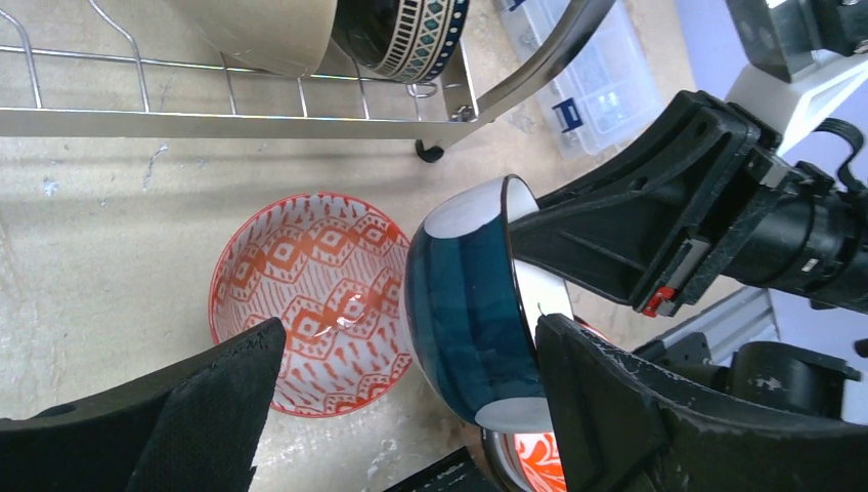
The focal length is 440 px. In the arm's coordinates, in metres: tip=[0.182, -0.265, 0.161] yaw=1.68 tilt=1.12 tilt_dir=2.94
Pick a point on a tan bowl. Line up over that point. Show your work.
Tan bowl: pixel (272, 33)
Spot straight below the gripper: (308, 330)
Gap right in the image ≈ -0.047 m
Gap up in the image ≈ 0.125 m
Image right, in the arm's axes = (cos(yaw), sin(yaw)) = (cos(1.68), sin(1.68)) = (-0.109, 0.994)
Image up, in the arm's axes = (-sin(yaw), cos(yaw)) = (-0.994, -0.109)
Move = gap right * image right + gap up * image up = -0.047 * (-0.109, 0.994) + 0.125 * (-0.994, -0.109) = (-0.119, -0.060) m
Target = tip + move = (0.182, -0.265) + (-0.119, -0.060) = (0.063, -0.325) m
Distance to move = sqrt((-0.119)^2 + (-0.060)^2) = 0.133 m
Lined up before moving (within 0.02 m)? 0.133 >= 0.02, so no
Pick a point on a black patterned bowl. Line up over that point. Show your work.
Black patterned bowl: pixel (399, 35)
Spot straight below the gripper: (308, 330)
Gap right in the image ≈ 0.013 m
Gap up in the image ≈ 0.144 m
Image right, in the arm's axes = (cos(yaw), sin(yaw)) = (cos(1.68), sin(1.68)) = (-0.109, 0.994)
Image up, in the arm's axes = (-sin(yaw), cos(yaw)) = (-0.994, -0.109)
Move = gap right * image right + gap up * image up = 0.013 * (-0.109, 0.994) + 0.144 * (-0.994, -0.109) = (-0.145, -0.003) m
Target = tip + move = (0.182, -0.265) + (-0.145, -0.003) = (0.037, -0.268) m
Distance to move = sqrt((-0.145)^2 + (-0.003)^2) = 0.145 m
Lined up before moving (within 0.02 m)? 0.145 >= 0.02, so no
